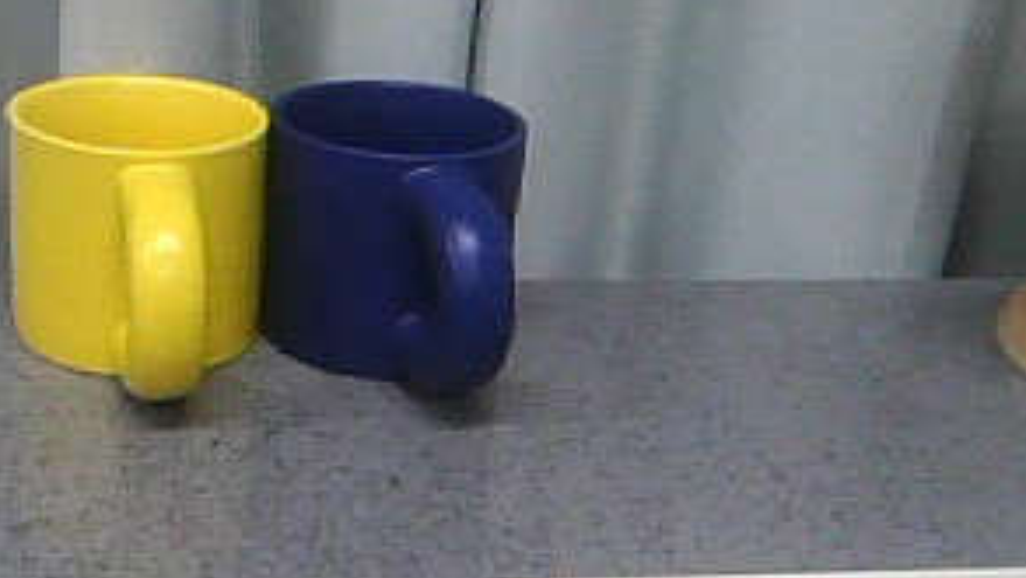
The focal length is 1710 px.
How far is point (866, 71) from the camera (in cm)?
65.4
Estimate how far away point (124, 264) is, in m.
0.537
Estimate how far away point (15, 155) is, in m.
0.571
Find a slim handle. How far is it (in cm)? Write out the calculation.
Position in the image: (456, 338)
Opposite edges: (456, 173), (456, 394)
Apparent span = 394 - 173 = 221 px
Actual span ≈ 7.1 cm
Distance = focal length · actual span / apparent span = 1710 · 7.1 / 221 = 54.9 cm
